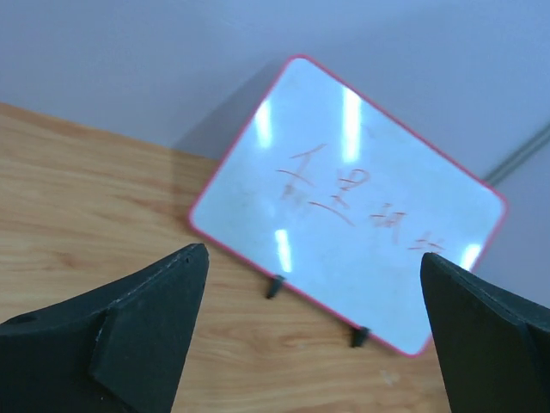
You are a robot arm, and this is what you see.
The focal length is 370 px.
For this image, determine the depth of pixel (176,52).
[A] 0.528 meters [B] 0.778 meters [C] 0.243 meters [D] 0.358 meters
A
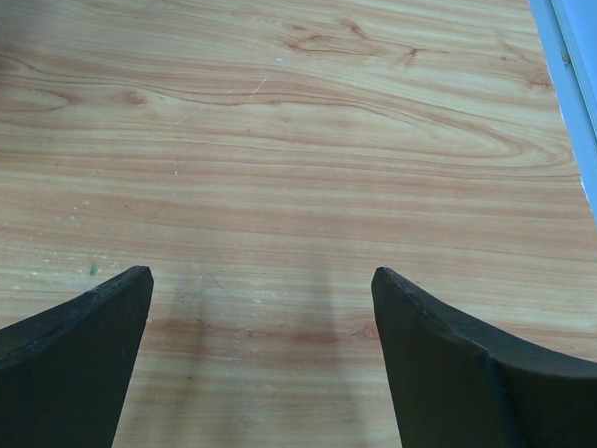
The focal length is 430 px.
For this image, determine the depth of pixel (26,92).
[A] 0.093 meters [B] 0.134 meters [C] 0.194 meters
C
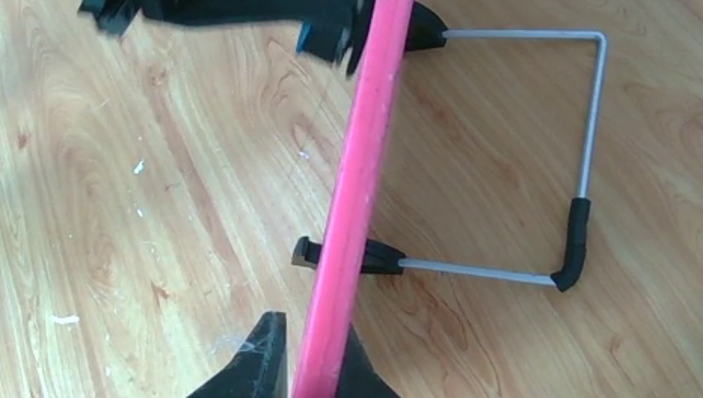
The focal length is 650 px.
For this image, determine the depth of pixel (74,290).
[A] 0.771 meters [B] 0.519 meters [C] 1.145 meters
B
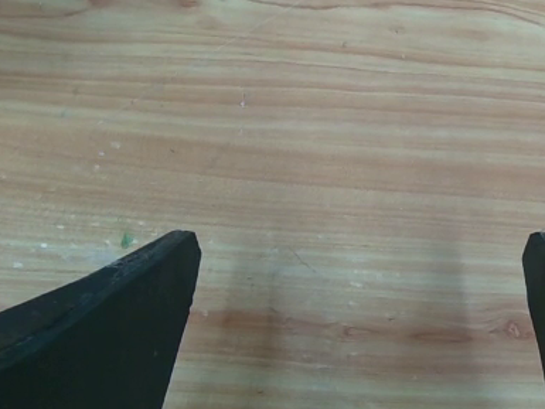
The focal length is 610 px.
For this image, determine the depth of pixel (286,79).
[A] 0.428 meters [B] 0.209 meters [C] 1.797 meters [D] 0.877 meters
B
